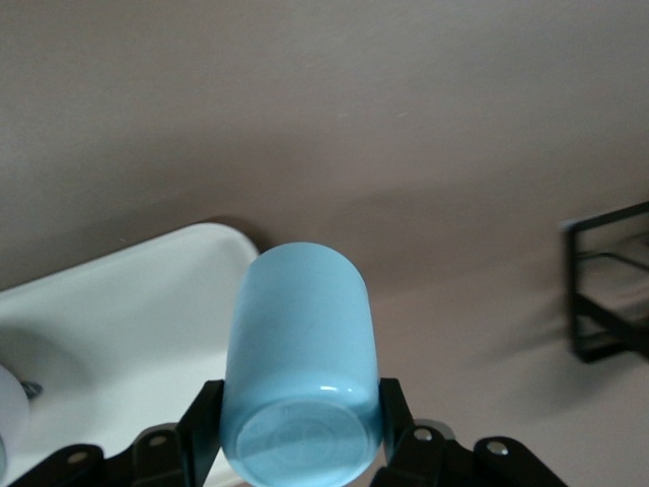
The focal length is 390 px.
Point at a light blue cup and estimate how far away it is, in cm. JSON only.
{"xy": [300, 415], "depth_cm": 12.4}
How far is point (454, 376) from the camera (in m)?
0.338
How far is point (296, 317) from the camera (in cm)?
14.8
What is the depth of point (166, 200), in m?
0.253
